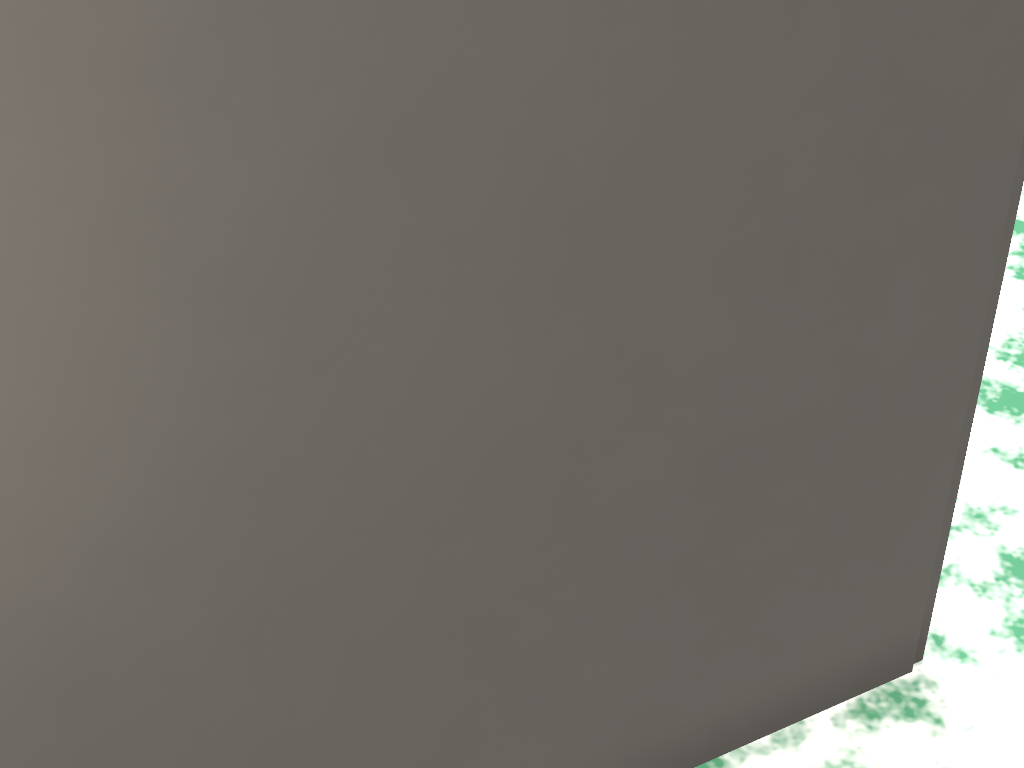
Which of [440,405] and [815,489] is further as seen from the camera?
[815,489]

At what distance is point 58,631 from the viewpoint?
28.00 inches

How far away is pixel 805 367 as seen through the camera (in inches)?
32.78

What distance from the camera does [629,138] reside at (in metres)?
0.71

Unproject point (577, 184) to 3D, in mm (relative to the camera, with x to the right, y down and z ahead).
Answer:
(21, -65, 715)

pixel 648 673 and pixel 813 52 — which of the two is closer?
pixel 813 52

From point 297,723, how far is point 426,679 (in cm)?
5.4

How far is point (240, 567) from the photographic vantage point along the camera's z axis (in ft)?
2.42

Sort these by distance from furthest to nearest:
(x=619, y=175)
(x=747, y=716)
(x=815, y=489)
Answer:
(x=747, y=716) → (x=815, y=489) → (x=619, y=175)

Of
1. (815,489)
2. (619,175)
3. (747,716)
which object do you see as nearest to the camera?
(619,175)

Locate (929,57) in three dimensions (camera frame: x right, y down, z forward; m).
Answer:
(0.147, -0.115, 0.767)

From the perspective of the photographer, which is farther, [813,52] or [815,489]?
[815,489]

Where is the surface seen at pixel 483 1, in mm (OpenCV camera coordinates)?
(-9, -114, 651)

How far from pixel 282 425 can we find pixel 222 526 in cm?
4.2

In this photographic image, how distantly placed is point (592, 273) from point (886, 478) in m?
0.22

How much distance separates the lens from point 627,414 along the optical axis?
0.80m

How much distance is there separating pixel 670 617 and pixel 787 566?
0.189 feet

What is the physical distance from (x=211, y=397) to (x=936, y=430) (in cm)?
34.5

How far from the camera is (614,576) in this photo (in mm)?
847

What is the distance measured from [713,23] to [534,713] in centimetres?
30.4

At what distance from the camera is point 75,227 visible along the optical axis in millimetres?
623

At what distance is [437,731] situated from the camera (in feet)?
2.78

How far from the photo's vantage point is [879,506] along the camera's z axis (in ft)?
2.99
